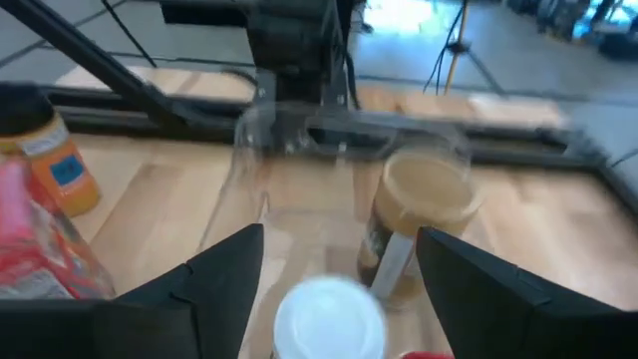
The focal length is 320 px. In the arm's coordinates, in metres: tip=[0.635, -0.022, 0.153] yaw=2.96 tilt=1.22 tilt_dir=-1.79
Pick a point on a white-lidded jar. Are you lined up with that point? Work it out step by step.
White-lidded jar: at (329, 318)
Where the gripper would land if it went straight down: (333, 299)
Error right in the picture ≈ -0.002 m
Error up in the picture ≈ -0.009 m
Picture right, in the arm's axes = (cos(yaw), sin(yaw)) = (cos(2.96), sin(2.96)) = (-0.984, 0.181)
Picture up, in the arm's axes = (-sin(yaw), cos(yaw)) = (-0.181, -0.984)
Move = error right × picture right + error up × picture up = -0.002 × (-0.984, 0.181) + (-0.009) × (-0.181, -0.984) = (0.004, 0.008) m
New position = tip + move = (0.635, -0.022) + (0.004, 0.008) = (0.639, -0.014) m
Distance to move = √(0.004² + 0.008²) = 0.009 m
Lined up (within 0.02 m)? 0.009 < 0.02, so yes
